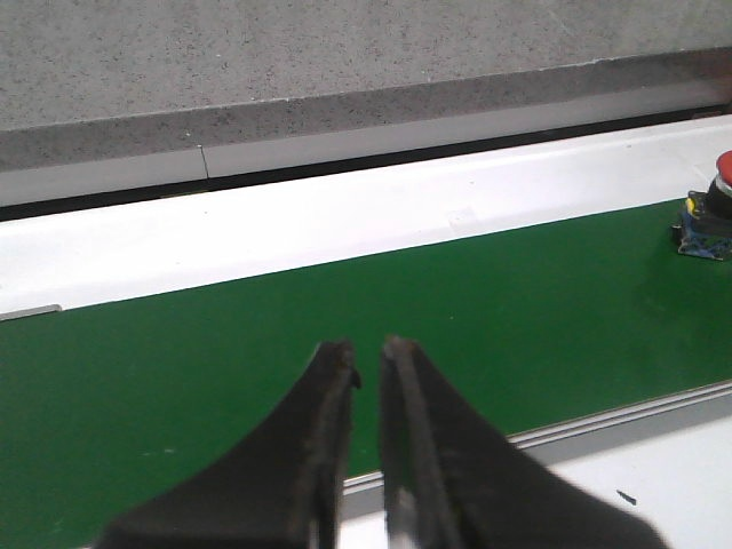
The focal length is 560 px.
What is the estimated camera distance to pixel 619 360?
34.7 cm

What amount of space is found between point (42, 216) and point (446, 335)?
0.380m

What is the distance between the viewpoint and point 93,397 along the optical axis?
0.323m

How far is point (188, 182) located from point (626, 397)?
1.340ft

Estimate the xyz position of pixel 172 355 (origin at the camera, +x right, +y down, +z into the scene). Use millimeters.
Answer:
(-118, 64, 342)

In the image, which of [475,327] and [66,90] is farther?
[66,90]

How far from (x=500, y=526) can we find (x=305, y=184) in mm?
503

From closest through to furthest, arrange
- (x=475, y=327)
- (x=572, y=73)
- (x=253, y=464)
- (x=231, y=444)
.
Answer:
1. (x=253, y=464)
2. (x=231, y=444)
3. (x=475, y=327)
4. (x=572, y=73)

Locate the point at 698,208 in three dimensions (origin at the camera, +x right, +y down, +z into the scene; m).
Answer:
(0.234, -0.029, 0.400)

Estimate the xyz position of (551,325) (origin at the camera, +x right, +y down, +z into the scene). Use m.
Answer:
(0.119, 0.049, 0.363)

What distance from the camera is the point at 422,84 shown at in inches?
19.66

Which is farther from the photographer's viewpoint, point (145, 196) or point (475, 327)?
point (145, 196)

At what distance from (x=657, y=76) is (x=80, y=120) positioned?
0.532 metres

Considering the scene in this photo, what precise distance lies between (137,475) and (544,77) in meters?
0.462

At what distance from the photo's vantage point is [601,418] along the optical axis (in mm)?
322

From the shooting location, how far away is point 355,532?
0.341 m

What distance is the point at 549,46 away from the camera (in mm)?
546

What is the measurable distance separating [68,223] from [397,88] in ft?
1.032

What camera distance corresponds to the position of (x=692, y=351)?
1.155ft

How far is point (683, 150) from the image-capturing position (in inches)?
23.60

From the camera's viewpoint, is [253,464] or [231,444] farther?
[231,444]

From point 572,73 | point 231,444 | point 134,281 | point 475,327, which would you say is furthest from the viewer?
point 572,73

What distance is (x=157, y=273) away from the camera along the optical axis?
46.7cm
